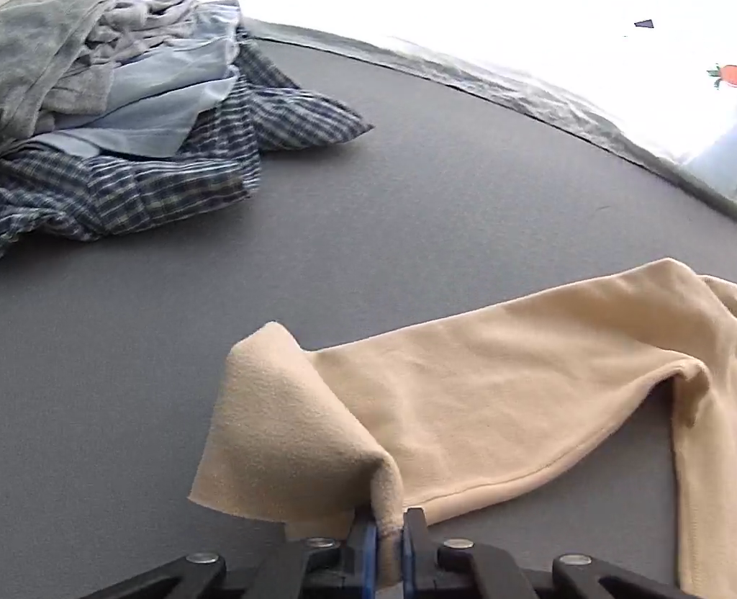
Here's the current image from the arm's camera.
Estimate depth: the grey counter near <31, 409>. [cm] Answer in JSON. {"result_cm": 22.6}
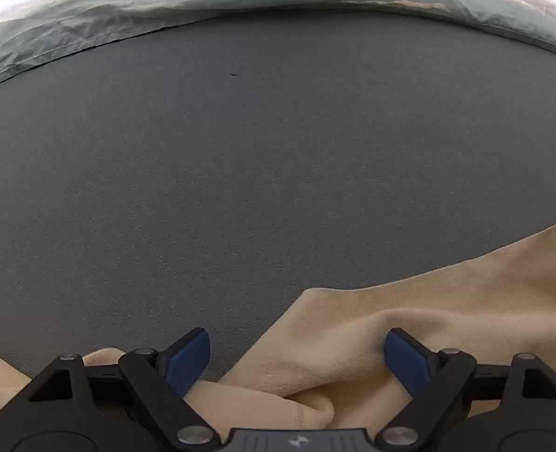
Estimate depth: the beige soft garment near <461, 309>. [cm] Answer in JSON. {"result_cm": 14.7}
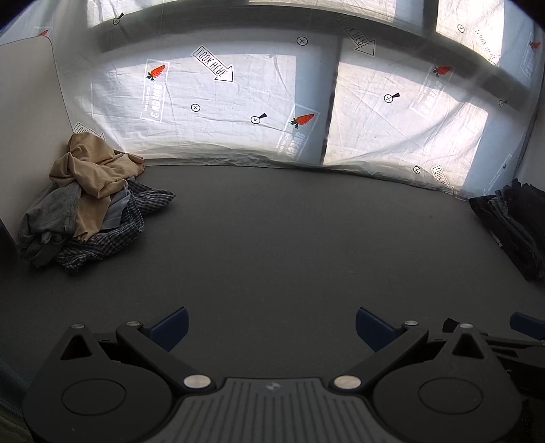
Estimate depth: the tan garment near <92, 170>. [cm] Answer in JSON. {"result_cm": 48.6}
